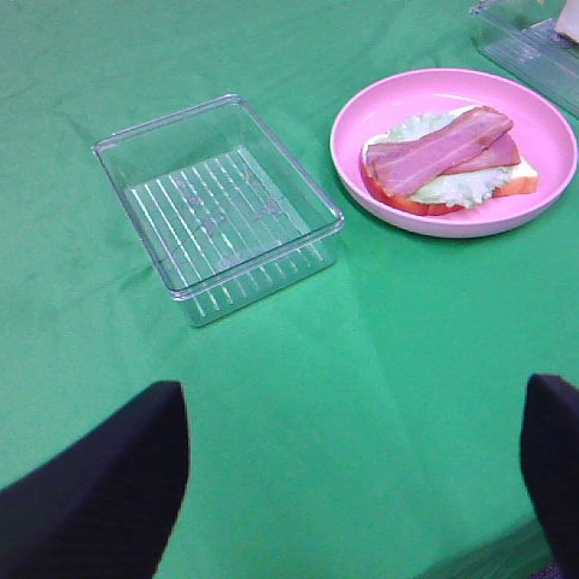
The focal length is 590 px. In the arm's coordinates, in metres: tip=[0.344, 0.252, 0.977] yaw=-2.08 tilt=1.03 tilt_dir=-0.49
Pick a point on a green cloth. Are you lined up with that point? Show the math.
Green cloth: pixel (356, 401)
Spot straight below the gripper: below the picture
Offset right in the picture ≈ 0.003 m
Offset up in the picture ≈ 0.122 m
Picture right, in the arm's axes = (cos(yaw), sin(yaw)) = (cos(-2.08), sin(-2.08)) = (-0.487, -0.873)
Picture up, in the arm's axes = (-sin(yaw), cos(yaw)) = (0.873, -0.487)
Move = offset right × picture right + offset up × picture up = 0.003 × (-0.487, -0.873) + 0.122 × (0.873, -0.487) = (0.105, -0.062) m
Target = tip + move = (0.344, 0.252) + (0.105, -0.062) = (0.449, 0.190) m
Length of the move = √(0.105² + (-0.062)²) = 0.122 m
Lined up (within 0.02 m)? 0.122 ≥ 0.02, so no
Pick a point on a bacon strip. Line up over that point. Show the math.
Bacon strip: pixel (404, 169)
Spot straight below the gripper: below the picture
Offset right in the picture ≈ 0.042 m
Offset up in the picture ≈ 0.318 m
Picture right, in the arm's axes = (cos(yaw), sin(yaw)) = (cos(-2.08), sin(-2.08)) = (-0.487, -0.873)
Picture up, in the arm's axes = (-sin(yaw), cos(yaw)) = (0.873, -0.487)
Move = offset right × picture right + offset up × picture up = 0.042 × (-0.487, -0.873) + 0.318 × (0.873, -0.487) = (0.257, -0.192) m
Target = tip + move = (0.344, 0.252) + (0.257, -0.192) = (0.601, 0.060) m
Length of the move = √(0.257² + (-0.192)²) = 0.321 m
Lined up to begin with (within 0.02 m)? 0.321 ≥ 0.02, so no
